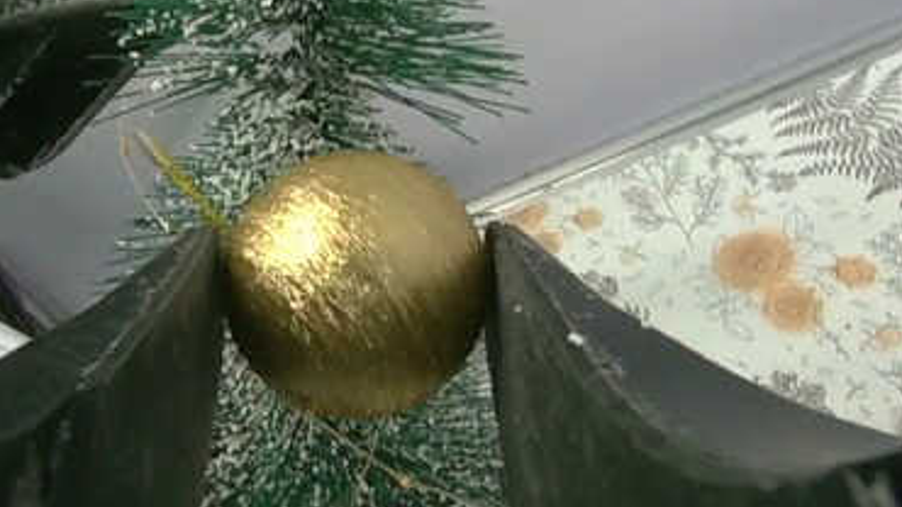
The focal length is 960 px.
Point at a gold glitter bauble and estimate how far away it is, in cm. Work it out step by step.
Pixel: (357, 252)
Edge pixels: (349, 151), (371, 418)
Size in the image = sqrt((371 - 349)^2 + (418 - 151)^2) = 268 px
True size: about 4.0 cm
Depth = focal length * true size / size in the image = 960 * 4.0 / 268 = 14.3 cm
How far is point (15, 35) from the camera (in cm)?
22.0
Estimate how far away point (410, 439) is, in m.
0.205
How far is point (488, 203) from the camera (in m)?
0.742
